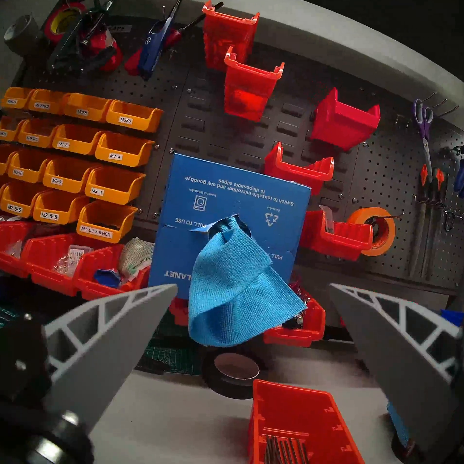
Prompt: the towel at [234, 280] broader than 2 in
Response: yes

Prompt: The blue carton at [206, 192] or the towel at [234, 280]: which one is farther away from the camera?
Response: the blue carton

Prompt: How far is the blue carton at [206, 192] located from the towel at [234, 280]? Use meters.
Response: roughly 0.13 m

